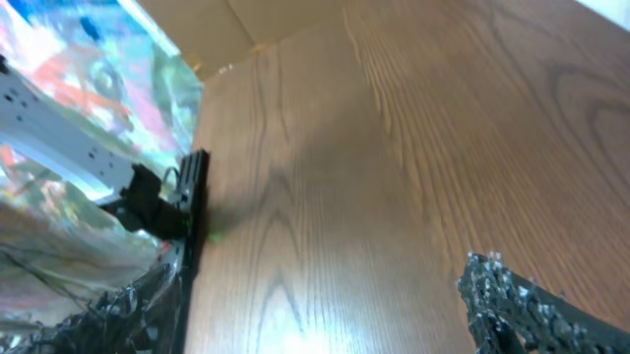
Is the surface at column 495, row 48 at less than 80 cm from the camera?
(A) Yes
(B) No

A

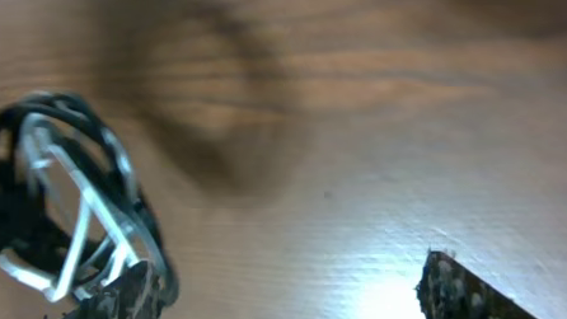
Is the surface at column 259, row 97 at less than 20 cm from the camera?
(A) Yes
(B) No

B

